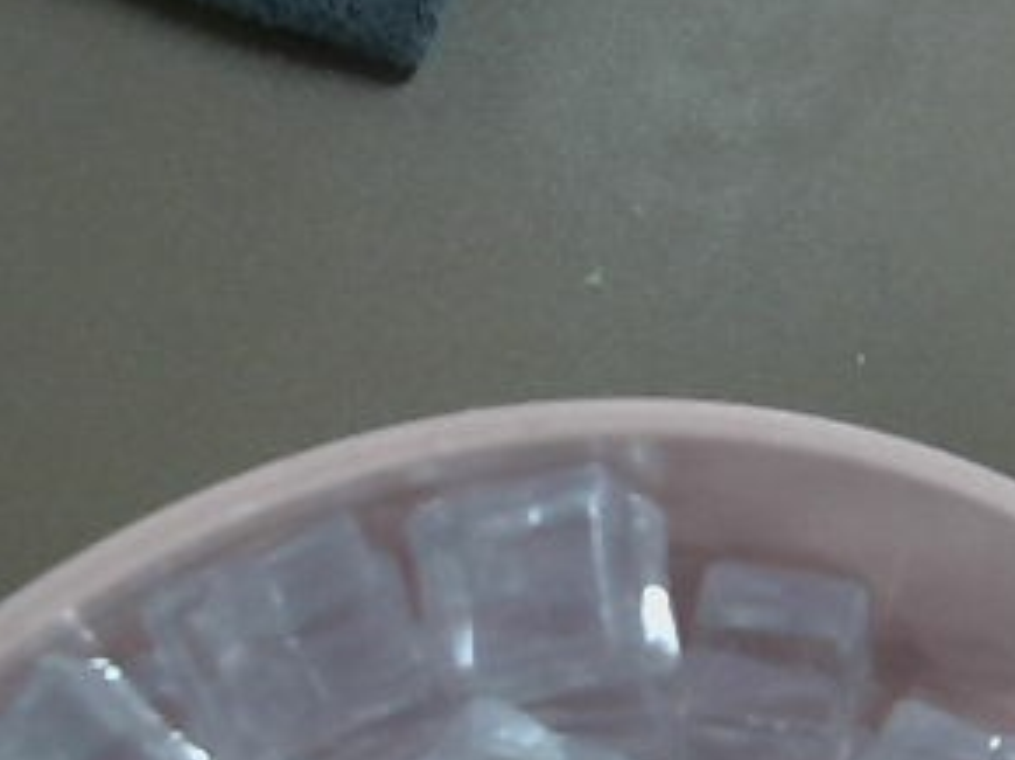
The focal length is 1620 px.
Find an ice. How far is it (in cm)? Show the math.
Position in the image: (295, 653)
Edge pixels: (187, 712), (415, 622)
Size in the image = √((415 - 187)² + (712 - 622)²) = 245 px
True size ≈ 2.6 cm
Depth = focal length · true size / size in the image = 1620 · 2.6 / 245 = 17.2 cm
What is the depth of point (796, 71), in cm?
26.4
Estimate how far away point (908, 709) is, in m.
0.199
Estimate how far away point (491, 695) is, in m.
0.181
